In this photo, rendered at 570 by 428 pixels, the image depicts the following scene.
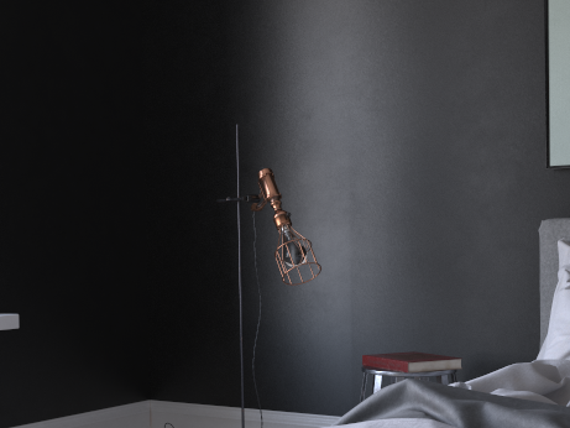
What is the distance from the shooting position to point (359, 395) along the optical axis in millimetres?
5530

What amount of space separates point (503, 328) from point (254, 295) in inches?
54.3

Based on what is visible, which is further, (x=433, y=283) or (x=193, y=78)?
(x=193, y=78)

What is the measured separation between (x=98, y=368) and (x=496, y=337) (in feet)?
6.98

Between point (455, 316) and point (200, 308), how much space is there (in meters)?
1.49

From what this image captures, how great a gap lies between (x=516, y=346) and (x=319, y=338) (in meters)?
1.03

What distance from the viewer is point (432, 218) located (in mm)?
5341

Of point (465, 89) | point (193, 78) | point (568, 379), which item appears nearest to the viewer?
point (568, 379)

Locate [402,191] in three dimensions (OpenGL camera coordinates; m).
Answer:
(0.57, 0.11, -5.43)

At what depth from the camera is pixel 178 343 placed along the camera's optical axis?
6131mm

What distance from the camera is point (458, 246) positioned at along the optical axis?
527cm

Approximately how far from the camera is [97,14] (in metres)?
5.97

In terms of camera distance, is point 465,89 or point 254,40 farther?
point 254,40

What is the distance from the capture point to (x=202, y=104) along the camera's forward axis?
607 cm

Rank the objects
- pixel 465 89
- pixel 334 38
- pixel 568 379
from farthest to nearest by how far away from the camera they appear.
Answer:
pixel 334 38
pixel 465 89
pixel 568 379

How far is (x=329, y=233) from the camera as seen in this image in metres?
5.64

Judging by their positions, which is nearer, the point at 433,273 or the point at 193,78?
the point at 433,273

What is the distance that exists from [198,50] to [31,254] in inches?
58.9

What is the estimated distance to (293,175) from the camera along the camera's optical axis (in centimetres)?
575

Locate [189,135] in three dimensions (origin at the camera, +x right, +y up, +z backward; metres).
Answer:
(-0.53, 0.44, -6.11)

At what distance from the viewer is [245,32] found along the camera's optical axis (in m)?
5.92

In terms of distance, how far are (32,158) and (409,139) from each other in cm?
188

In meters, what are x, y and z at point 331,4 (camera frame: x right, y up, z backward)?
(0.23, 1.05, -5.65)
